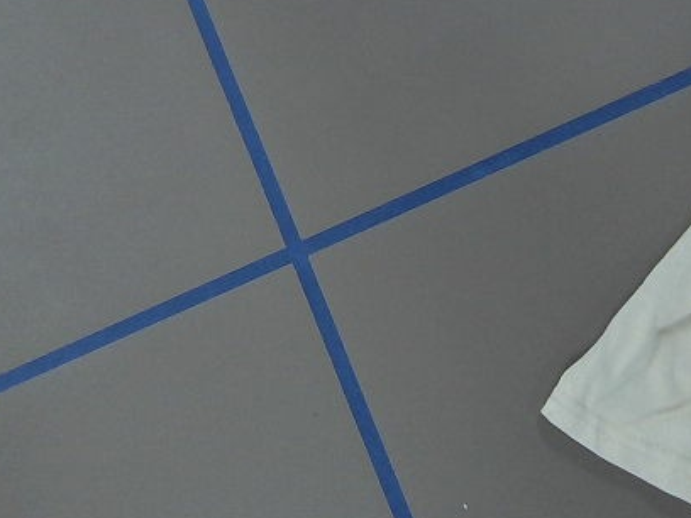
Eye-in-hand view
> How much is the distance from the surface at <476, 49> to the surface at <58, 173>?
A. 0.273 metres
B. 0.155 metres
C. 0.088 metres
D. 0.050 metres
A.
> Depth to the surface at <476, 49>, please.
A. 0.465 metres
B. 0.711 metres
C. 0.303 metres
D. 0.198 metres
A.
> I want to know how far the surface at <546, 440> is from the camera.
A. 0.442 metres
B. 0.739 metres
A.
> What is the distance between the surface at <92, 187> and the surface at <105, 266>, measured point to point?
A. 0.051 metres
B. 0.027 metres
A.
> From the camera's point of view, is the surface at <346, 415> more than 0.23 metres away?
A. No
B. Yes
B.
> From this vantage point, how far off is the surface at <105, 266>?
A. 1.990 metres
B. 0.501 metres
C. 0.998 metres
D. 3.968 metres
B.
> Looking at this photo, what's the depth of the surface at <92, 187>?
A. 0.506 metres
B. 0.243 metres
A.
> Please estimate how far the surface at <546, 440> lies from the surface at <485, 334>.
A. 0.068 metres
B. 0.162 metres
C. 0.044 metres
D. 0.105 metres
A.
